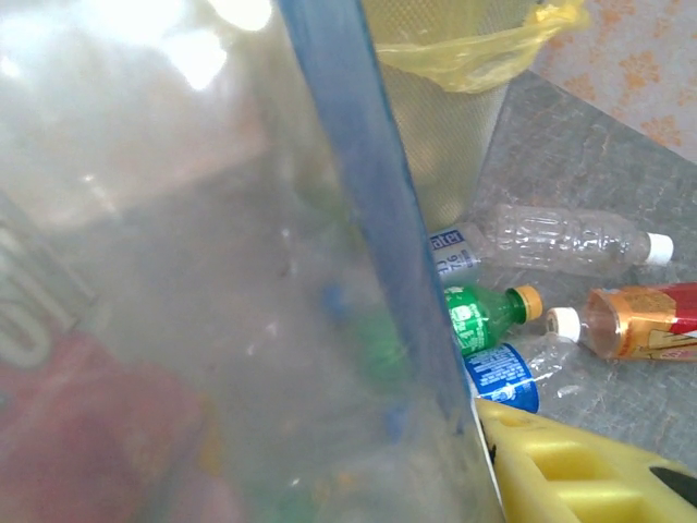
<question>Would point (609, 415) be more than 800 millimetres from the camera in this shot? Answer yes or no.</question>
<answer>no</answer>
<question>Distance, point (516, 49) to the pale-yellow bin at (452, 98), in millimetres? No need to be exact. Don't use digits.</question>
<answer>forty-eight millimetres</answer>
<question>Say whether point (505, 412) sits closer to the lens than point (516, 49) does. Answer yes or no.</question>
<answer>yes</answer>
<question>How far is point (609, 415) to point (632, 208), in millimetres? No need to be exact. Don't use digits.</question>
<answer>two hundred fifty-three millimetres</answer>
<question>For this image, determine the depth of the pale-yellow bin at (452, 98). [millimetres] No need to be exact. Don't use digits.</question>
<answer>two hundred eighty-four millimetres</answer>
<question>Measure the straight-line distance from point (618, 295) to point (595, 172). [millimetres] No need to be exact. Don't use digits.</question>
<answer>two hundred thirty-two millimetres</answer>
<question>Depth reading at point (489, 277), in millimetres? No need to be exact. Don't use digits.</question>
<answer>three hundred ninety-six millimetres</answer>
<question>So which is further, point (618, 295) or point (595, 172)?</question>
<answer>point (595, 172)</answer>
